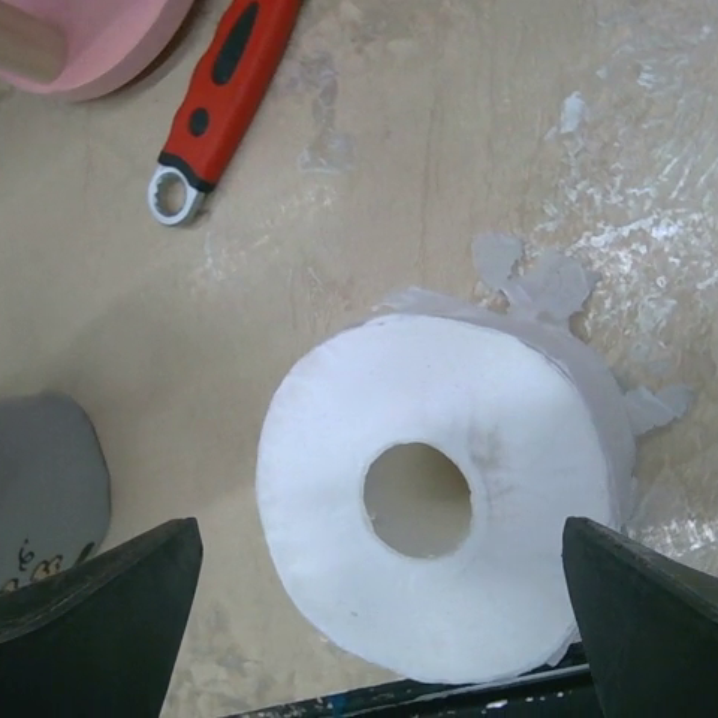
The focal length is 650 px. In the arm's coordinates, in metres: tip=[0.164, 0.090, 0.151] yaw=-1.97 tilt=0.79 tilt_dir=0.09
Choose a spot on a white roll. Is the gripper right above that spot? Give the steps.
White roll: pixel (452, 419)
Where the gripper would land: (453, 479)
Error right in the picture ≈ 0.003 m
Error up in the picture ≈ 0.019 m
Picture right, in the arm's axes = (cos(yaw), sin(yaw)) = (cos(-1.97), sin(-1.97)) = (-0.389, -0.921)
Picture up, in the arm's axes = (-sin(yaw), cos(yaw)) = (0.921, -0.389)
Move = error right × picture right + error up × picture up = 0.003 × (-0.389, -0.921) + 0.019 × (0.921, -0.389) = (0.016, -0.010) m
Target = tip + move = (0.164, 0.090) + (0.016, -0.010) = (0.180, 0.080) m
Distance to move = √(0.016² + (-0.010)²) = 0.019 m
Lined up (within 0.02 m)? 0.019 < 0.02, so yes
